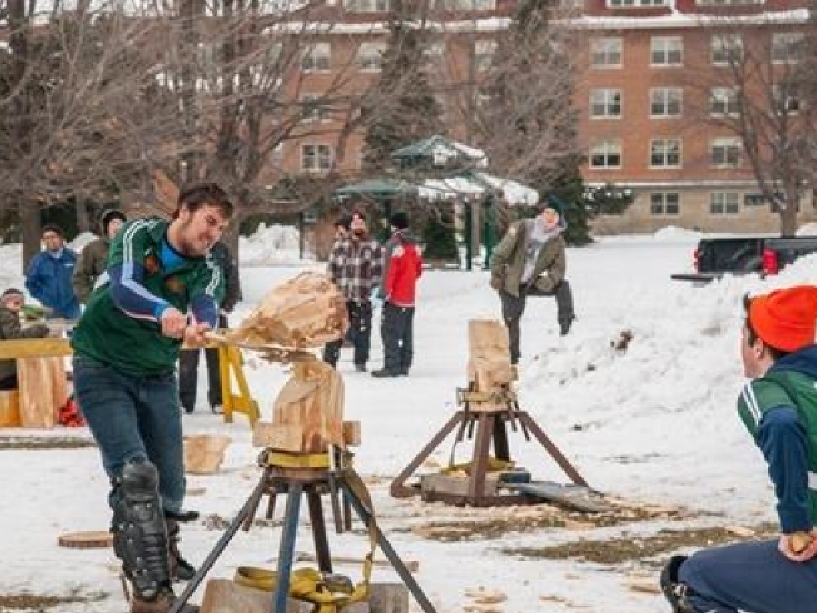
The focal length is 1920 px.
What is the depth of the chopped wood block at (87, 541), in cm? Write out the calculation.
Edges: (57, 541), (112, 539)
Real span ≈ 29.3 cm
Span in the image = √((112 - 57)² + (541 - 539)²) = 55 px
Distance = focal length × real span / span in the image = 1920 × 29.3 / 55 = 1022.8 cm
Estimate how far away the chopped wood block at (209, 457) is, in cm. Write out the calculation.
Edges: (184, 444), (229, 444)
Real span ≈ 32.0 cm
Span in the image = 229 - 184 = 45 px
Distance = focal length × real span / span in the image = 1920 × 32.0 / 45 = 1365.3 cm
